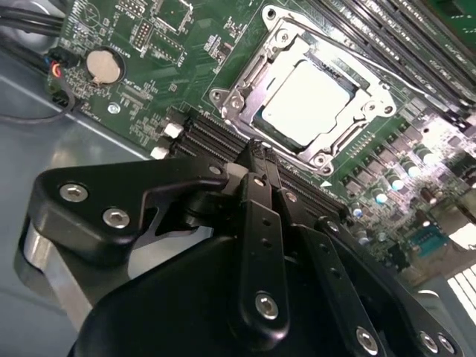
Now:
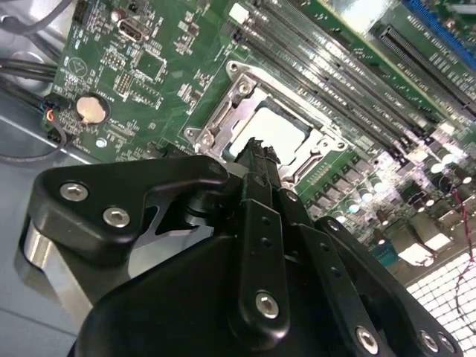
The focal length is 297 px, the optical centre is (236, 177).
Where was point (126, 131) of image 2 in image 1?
[143, 94]
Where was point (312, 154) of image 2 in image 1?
[354, 120]
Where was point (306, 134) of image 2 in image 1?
[350, 95]
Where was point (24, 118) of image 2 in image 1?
[26, 80]
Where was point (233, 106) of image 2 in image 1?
[269, 61]
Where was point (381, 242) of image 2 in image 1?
[425, 224]
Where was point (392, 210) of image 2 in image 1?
[439, 187]
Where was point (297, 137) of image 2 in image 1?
[340, 99]
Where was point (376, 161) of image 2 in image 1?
[426, 129]
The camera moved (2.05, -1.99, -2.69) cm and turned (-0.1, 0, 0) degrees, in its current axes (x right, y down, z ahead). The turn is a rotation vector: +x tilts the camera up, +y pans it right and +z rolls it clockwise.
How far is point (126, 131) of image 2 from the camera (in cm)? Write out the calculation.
Same point in image 1: (143, 94)
Lens distortion: small
Without the rotation = (143, 94) rotated by (0.1, 0, 0) degrees = (143, 93)
Parallax in y = 93 − 131 = -38 px
Pixels from centre = 93 − 177 = -84 px
Depth = (focal length × move down − pixels from centre × move ahead) ÷ parallax = (297 × (-1.99) − (-84) × (-2.69)) ÷ (-38) = (-591.03 − 225.96) ÷ (-38) = -816.99 ÷ (-38) = 21.5 cm
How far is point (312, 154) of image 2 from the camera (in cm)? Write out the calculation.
Same point in image 1: (354, 120)
Lens distortion: small
Without the rotation = (354, 120) rotated by (0.1, 0, 0) degrees = (354, 119)
Parallax in x = 354 − 312 = 42 px
Pixels from centre = 354 − 236 = 118 px
Depth = (focal length × move right − pixels from centre × move ahead) ÷ parallax = (297 × 2.05 − 118 × (-2.69)) ÷ 42 = (608.85 − (-317.42)) ÷ 42 = 926.27 ÷ 42 = 22.1 cm
